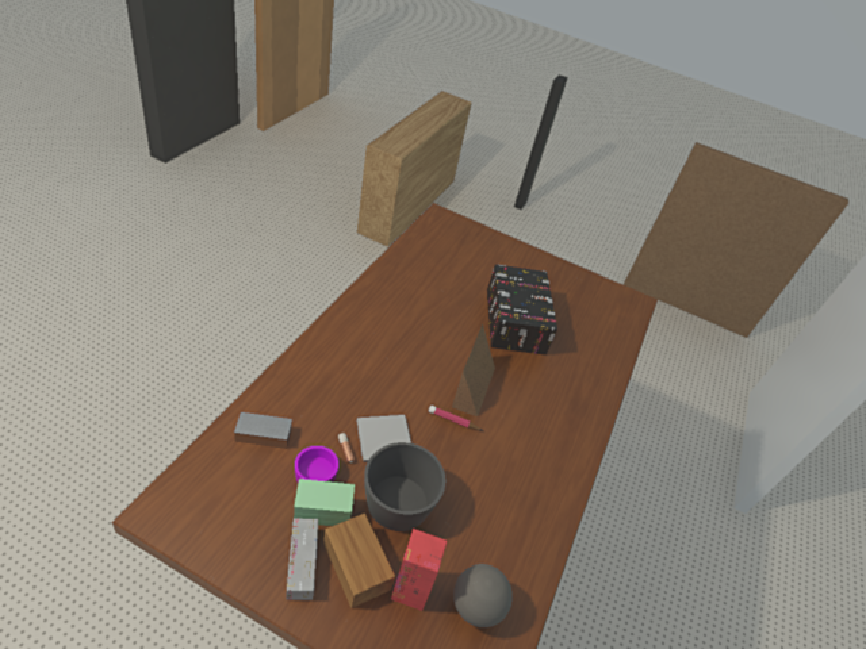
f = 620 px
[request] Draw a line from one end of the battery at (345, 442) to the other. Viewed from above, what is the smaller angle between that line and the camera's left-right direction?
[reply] Around 68 deg
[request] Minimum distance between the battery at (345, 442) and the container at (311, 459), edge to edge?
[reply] Around 16 mm
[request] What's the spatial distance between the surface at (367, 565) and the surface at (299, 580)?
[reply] Around 76 mm
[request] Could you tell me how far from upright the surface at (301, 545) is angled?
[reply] Around 90 deg
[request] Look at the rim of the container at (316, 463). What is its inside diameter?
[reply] Around 49 mm
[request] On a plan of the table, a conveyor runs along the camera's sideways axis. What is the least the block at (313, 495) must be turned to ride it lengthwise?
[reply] Around 1 deg
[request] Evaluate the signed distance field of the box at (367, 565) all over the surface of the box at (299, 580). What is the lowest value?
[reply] Around 9 mm
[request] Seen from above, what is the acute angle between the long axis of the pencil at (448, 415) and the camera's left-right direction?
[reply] Around 21 deg
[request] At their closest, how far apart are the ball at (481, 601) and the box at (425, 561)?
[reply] Around 27 mm
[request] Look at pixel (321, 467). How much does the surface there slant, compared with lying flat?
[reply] Around 1 deg
